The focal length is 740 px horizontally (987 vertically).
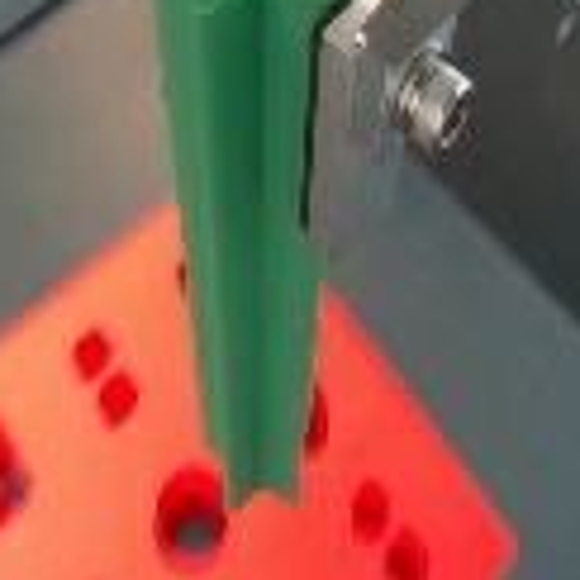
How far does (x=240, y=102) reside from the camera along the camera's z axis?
130 mm

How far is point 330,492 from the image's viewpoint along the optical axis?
0.370m

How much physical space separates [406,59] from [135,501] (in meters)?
0.288

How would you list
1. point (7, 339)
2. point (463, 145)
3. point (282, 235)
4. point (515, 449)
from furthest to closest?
point (463, 145) → point (515, 449) → point (7, 339) → point (282, 235)

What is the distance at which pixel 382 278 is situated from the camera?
48.3cm

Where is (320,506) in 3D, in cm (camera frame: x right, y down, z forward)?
(1.5, 8.0, 36.8)

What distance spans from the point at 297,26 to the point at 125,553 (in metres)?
0.273

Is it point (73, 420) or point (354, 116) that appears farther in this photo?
point (73, 420)

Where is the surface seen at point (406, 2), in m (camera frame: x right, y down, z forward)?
(0.017, -0.031, 0.108)

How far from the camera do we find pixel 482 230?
50.4 cm

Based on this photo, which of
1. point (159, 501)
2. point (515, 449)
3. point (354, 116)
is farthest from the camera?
point (515, 449)

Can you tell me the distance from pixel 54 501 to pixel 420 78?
29.8cm

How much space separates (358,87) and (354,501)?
0.288 metres

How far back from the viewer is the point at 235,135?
13.4 centimetres

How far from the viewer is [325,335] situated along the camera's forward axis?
15.99 inches

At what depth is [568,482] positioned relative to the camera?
17.24 inches

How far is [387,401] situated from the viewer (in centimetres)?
39.3

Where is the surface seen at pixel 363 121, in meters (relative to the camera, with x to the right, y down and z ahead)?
(0.011, -0.019, 0.112)

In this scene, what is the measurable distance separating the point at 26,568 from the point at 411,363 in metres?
0.239

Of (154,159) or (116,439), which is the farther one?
(154,159)

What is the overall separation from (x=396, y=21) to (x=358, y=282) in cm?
37.5

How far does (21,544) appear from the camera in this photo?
0.346 m
